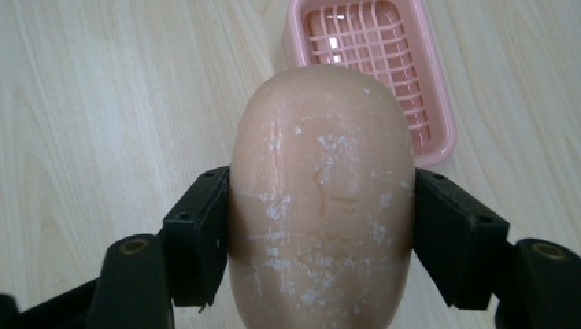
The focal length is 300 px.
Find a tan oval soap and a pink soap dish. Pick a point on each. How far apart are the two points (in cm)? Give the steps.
Tan oval soap: at (321, 200), depth ≈ 7.2 cm
Pink soap dish: at (367, 36), depth ≈ 19.2 cm
Offset in the image plane ≈ 10.1 cm
Depth offset = 19.2 - 7.2 = 12.0 cm
Total distance = √(offset in the image plane² + depth offset²) = √(10.1² + 12.0²) = 15.7 cm
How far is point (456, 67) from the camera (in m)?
0.215
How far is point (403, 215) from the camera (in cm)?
8.1
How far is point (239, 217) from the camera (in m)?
0.079
